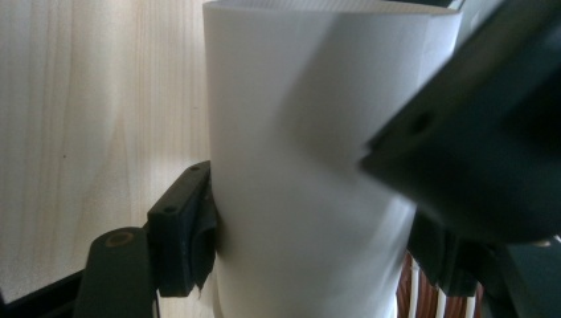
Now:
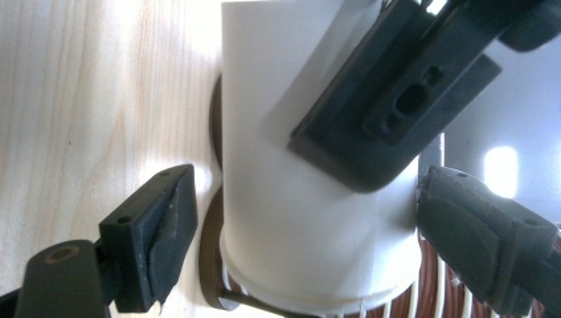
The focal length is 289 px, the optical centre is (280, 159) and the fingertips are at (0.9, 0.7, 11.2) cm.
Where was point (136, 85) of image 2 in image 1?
[135, 87]
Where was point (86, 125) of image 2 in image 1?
[81, 135]
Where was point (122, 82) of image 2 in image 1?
[118, 85]
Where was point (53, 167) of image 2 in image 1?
[48, 184]
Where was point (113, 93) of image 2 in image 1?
[109, 98]
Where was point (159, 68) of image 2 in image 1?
[158, 66]
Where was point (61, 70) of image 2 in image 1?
[49, 78]
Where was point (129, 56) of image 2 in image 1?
[124, 56]
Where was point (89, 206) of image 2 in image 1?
[90, 221]
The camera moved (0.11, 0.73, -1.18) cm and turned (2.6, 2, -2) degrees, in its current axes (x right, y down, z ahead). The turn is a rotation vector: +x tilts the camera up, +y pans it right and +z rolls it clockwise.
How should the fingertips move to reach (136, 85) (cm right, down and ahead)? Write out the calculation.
Same point in image 1: (135, 87)
Lens distortion: small
With the camera's turn undone = (135, 87) rotated by (-2.6, -2, 2) degrees = (126, 94)
Parallax in x = 126 - 136 = -10 px
Pixels from centre = 126 - 280 = -154 px
Depth = (focal length * move right - pixels from centre * move ahead) / parallax = (289 * 0.11 - (-154) * (-1.18)) / (-10) = (31.79 - 181.72) / (-10) = -149.93 / (-10) = 15.0 cm
Right of the camera = (x - centre x) * depth / focal length = (136 - 280) * 15.0 / 289 = -7.5 cm
Down from the camera = (y - centre y) * depth / focal length = (85 - 159) * 15.0 / 289 = -3.8 cm
Offset = (right, down, depth) - fingertips = (-7.5, -3.8, 15.0) - (0.9, 0.7, 11.2) = (-8.4, -4.5, 3.8) cm
If I closed now, would that point be between the fingertips? no
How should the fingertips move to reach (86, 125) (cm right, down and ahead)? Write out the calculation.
Same point in image 1: (81, 135)
Lens distortion: small
With the camera's turn undone = (81, 135) rotated by (-2.6, -2, 2) degrees = (67, 140)
Parallax in x = 67 - 86 = -19 px
Pixels from centre = 67 - 280 = -213 px
Depth = (focal length * move right - pixels from centre * move ahead) / parallax = (289 * 0.11 - (-213) * (-1.18)) / (-19) = (31.79 - 251.34) / (-19) = -219.55 / (-19) = 11.6 cm
Right of the camera = (x - centre x) * depth / focal length = (86 - 280) * 11.6 / 289 = -7.8 cm
Down from the camera = (y - centre y) * depth / focal length = (125 - 159) * 11.6 / 289 = -1.4 cm
Offset = (right, down, depth) - fingertips = (-7.8, -1.4, 11.6) - (0.9, 0.7, 11.2) = (-8.7, -2.1, 0.4) cm
If I closed now, would that point be between the fingertips? no
